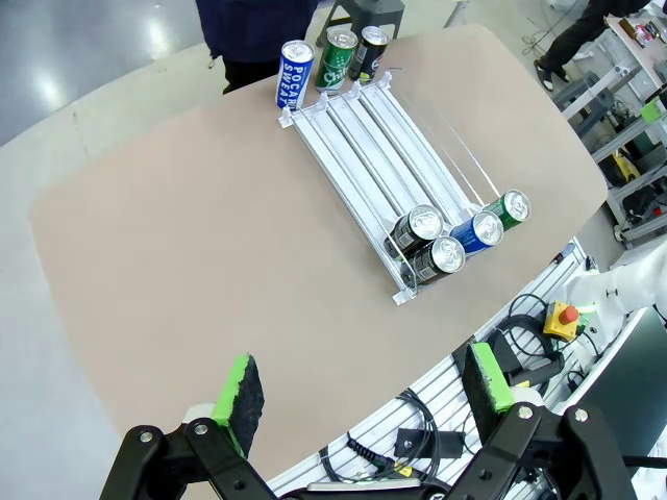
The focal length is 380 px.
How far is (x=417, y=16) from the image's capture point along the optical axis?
2066 millimetres

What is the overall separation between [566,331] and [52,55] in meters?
2.56

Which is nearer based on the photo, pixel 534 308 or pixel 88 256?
pixel 88 256

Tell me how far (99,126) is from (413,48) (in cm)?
142.6

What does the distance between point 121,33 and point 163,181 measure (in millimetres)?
1744

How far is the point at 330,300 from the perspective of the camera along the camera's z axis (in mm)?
576

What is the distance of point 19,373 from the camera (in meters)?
1.08

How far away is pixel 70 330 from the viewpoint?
47.6cm

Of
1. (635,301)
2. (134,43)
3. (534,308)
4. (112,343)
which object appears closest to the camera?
(112,343)

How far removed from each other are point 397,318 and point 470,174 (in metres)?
0.33

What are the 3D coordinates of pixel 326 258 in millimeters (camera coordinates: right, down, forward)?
(-9, 7, 592)

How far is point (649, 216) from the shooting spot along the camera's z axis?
176.1 cm

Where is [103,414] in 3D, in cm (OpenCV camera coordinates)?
(-85.8, 59.7, 114.3)

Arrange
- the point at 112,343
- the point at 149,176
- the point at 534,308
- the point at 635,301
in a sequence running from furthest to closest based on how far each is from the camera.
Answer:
the point at 534,308
the point at 635,301
the point at 149,176
the point at 112,343

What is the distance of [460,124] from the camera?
2.382 ft

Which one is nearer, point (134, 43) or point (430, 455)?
point (430, 455)

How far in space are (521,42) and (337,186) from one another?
2523 mm

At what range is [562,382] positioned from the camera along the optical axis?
78.1cm

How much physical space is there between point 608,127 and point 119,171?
292.4 cm

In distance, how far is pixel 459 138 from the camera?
71.6 centimetres

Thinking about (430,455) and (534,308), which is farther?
(534,308)

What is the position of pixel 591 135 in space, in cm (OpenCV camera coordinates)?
(172.6, -79.3, 201.6)

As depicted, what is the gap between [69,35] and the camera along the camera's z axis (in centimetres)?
152.1
